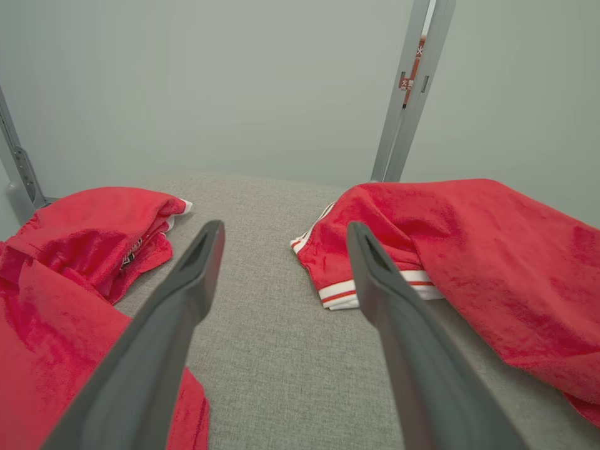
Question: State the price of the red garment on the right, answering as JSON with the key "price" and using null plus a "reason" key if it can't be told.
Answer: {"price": null, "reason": "The price can't be told from the photo."}

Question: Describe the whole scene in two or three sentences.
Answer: Red cloth items lie crumpled on the left and right of a grey, fabric-like surface, and the one on the right has white bands with a red stripe. Two dark, out-of-focus gripper fingers reach in from the bottom of the view. Behind the surface are plain pale panels and metal frame posts.

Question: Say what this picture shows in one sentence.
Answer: Two bunches of red fabric that look like garments lie on a grey surface, with two blurry gripper fingers in the foreground.

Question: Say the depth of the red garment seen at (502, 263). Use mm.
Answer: Roughly 250 mm

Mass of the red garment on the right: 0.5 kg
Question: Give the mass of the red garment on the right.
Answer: 0.5 kg

